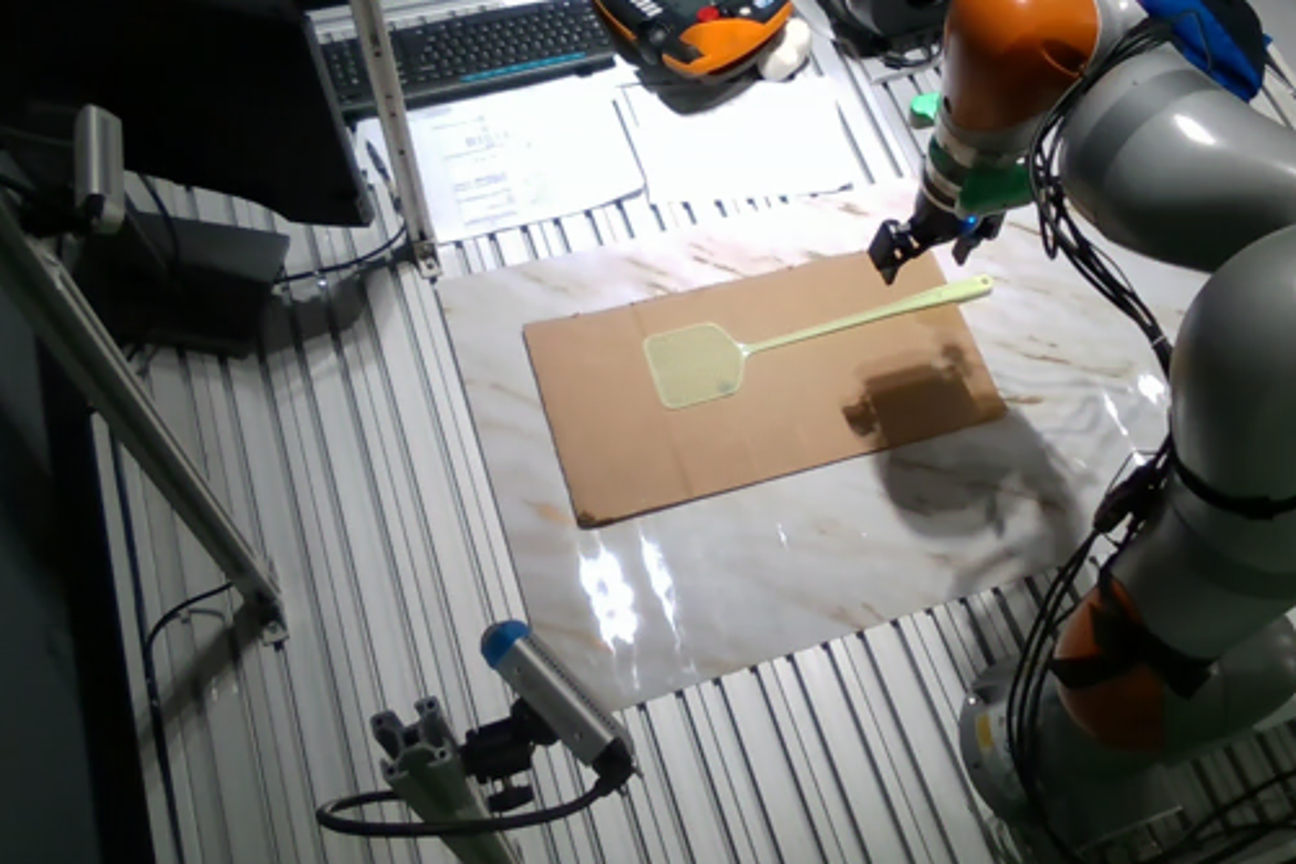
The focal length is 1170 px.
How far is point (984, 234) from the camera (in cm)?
131.1
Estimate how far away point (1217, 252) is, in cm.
85.0
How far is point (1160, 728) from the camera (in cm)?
95.7
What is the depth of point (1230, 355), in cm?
72.6
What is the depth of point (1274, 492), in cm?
78.6
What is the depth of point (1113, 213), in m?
0.869
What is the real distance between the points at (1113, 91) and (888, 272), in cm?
46.1
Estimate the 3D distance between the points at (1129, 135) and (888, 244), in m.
0.416
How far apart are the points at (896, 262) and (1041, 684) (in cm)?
48.8
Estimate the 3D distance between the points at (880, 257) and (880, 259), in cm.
0.3
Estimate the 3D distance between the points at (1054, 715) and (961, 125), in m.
0.531
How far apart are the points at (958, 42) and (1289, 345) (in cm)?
43.5
